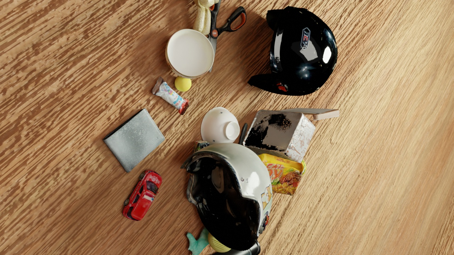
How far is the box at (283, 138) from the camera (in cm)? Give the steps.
Edge pixels: (240, 143), (339, 112)
Real size ≈ 30.6 cm
Apparent size = √((339 - 240)² + (143 - 112)²) = 104 px
Focal length ≈ 330 px
Distance = focal length · real size / apparent size = 330 · 30.6 / 104 = 97.1 cm
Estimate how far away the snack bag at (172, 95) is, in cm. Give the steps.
Edge pixels: (155, 84), (187, 108)
Real size ≈ 9.5 cm
Apparent size = √((187 - 155)² + (108 - 84)²) = 40 px
Distance = focal length · real size / apparent size = 330 · 9.5 / 40 = 78.4 cm
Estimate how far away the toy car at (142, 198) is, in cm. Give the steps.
Edge pixels: (156, 172), (128, 218)
Real size ≈ 12.4 cm
Apparent size = √((156 - 128)² + (218 - 172)²) = 54 px
Distance = focal length · real size / apparent size = 330 · 12.4 / 54 = 75.8 cm
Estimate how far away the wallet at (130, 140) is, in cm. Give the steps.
Edge pixels: (114, 156), (156, 124)
Real size ≈ 11.8 cm
Apparent size = √((156 - 114)² + (156 - 124)²) = 53 px
Distance = focal length · real size / apparent size = 330 · 11.8 / 53 = 73.5 cm
